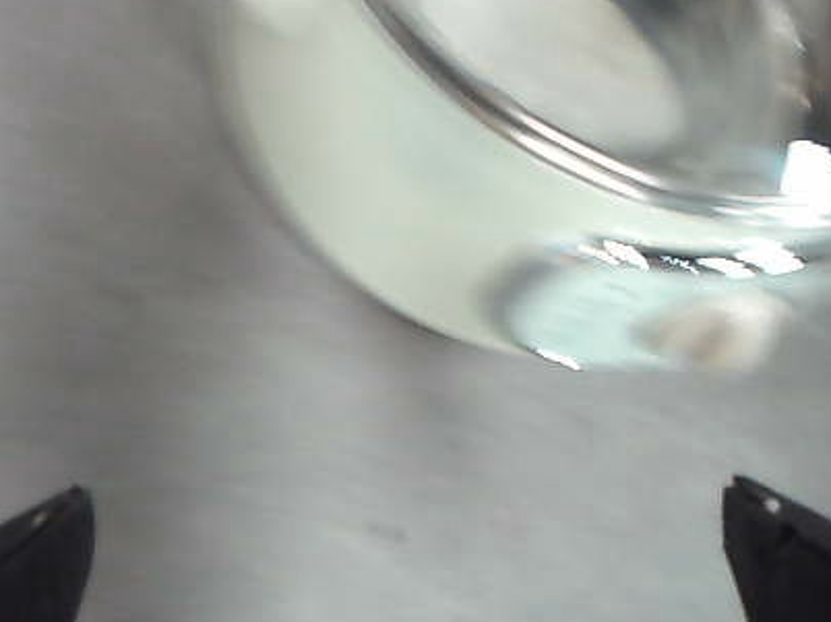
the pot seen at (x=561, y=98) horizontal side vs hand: right
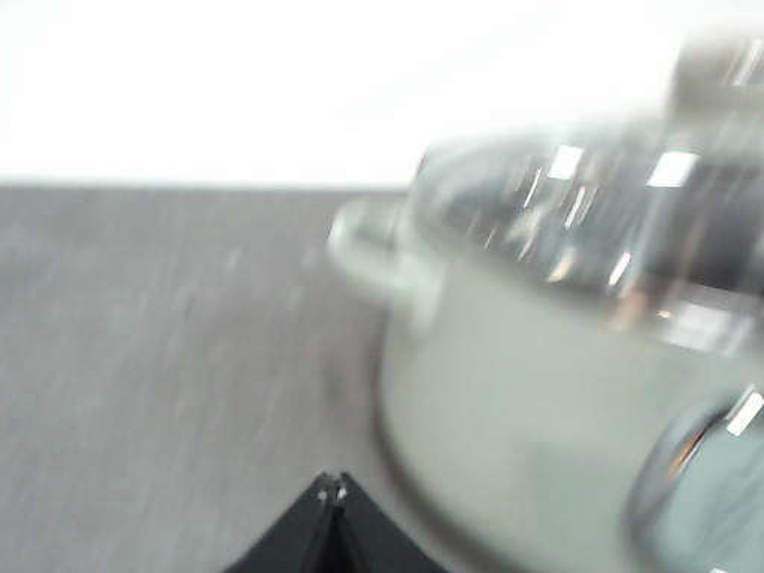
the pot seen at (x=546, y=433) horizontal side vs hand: right
